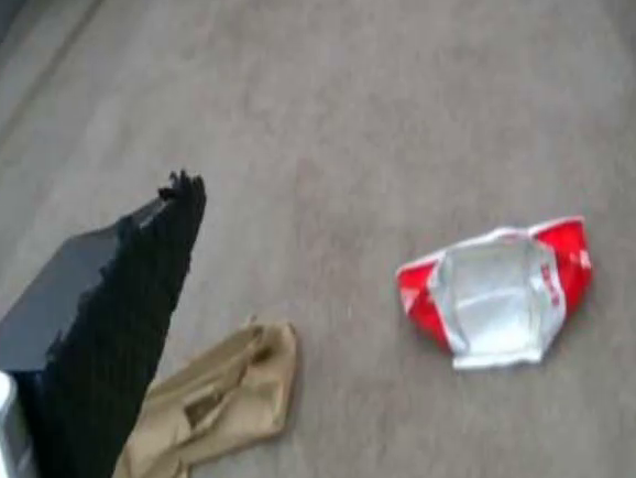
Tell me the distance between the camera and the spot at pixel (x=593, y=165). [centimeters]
48.3
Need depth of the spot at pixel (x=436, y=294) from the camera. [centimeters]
40.6
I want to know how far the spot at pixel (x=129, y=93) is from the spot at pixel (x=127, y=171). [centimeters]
17.9
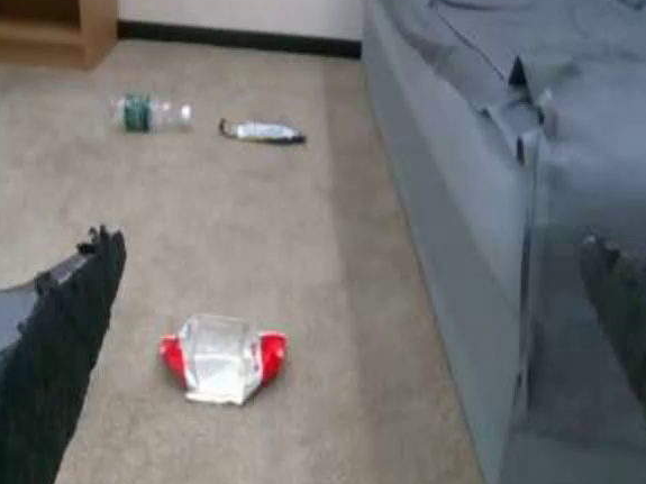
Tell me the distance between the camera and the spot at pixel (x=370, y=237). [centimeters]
99.4
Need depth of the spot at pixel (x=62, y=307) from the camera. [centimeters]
8.8
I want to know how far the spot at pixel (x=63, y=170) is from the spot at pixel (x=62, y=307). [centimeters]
109.7
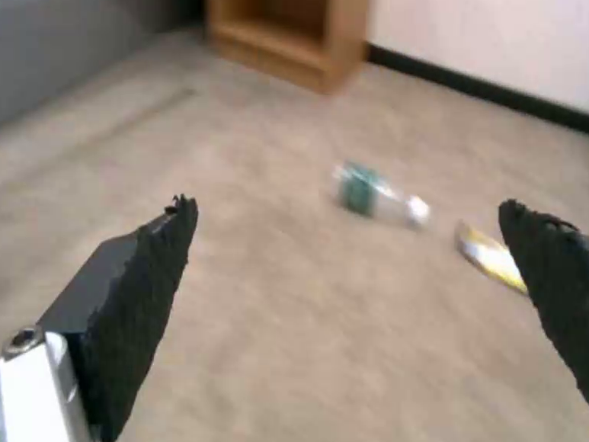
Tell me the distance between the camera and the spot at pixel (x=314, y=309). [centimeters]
52.5
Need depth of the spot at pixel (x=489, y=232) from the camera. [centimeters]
67.5
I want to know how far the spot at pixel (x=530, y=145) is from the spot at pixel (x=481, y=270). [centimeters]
49.9
